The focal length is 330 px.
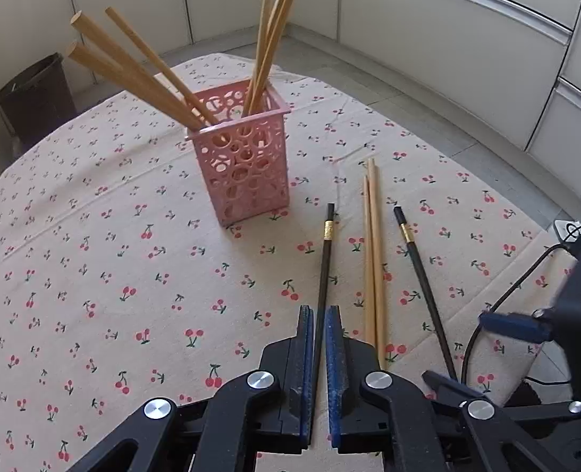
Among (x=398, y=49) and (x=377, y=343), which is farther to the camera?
(x=398, y=49)

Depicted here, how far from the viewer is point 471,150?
0.75m

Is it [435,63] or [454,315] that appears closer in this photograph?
[454,315]

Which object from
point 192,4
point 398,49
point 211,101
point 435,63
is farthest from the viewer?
point 192,4

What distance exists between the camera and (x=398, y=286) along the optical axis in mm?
246

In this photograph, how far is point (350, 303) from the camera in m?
0.24

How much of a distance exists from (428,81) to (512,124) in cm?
27.5

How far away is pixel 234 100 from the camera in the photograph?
0.27 m

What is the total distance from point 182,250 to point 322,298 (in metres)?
0.13

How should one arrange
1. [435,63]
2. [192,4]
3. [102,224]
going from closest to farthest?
1. [102,224]
2. [435,63]
3. [192,4]

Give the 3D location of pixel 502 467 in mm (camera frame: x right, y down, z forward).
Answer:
(40, 46, 42)

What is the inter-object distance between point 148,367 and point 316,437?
0.13m

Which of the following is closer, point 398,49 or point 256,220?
point 256,220

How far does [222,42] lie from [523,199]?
1.22 m

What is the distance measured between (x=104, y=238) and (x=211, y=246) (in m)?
0.12

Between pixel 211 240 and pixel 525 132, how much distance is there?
721 millimetres

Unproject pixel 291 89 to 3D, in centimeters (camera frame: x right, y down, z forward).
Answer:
(-0.2, -21.3, 44.4)

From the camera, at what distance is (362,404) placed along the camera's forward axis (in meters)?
0.07

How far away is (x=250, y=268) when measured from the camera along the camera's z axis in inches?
10.40

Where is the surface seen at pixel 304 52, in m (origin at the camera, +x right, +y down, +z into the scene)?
(0.044, -0.725, 1.156)

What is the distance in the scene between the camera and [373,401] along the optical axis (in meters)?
0.07

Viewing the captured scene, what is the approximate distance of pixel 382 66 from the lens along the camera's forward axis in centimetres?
91.7

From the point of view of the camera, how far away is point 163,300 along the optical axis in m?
0.25
